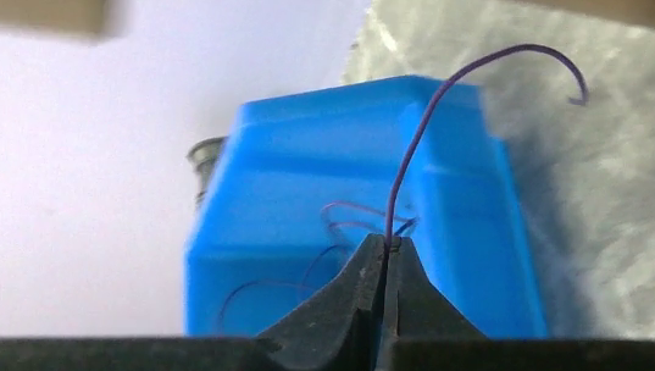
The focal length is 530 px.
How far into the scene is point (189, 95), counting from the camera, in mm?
433 mm.
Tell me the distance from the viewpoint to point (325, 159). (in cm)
24.3 cm.
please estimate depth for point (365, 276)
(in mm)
109 mm.
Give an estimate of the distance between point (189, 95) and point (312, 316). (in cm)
37.0 cm.
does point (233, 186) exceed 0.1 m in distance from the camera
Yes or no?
Yes.
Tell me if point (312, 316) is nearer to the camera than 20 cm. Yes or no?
Yes.
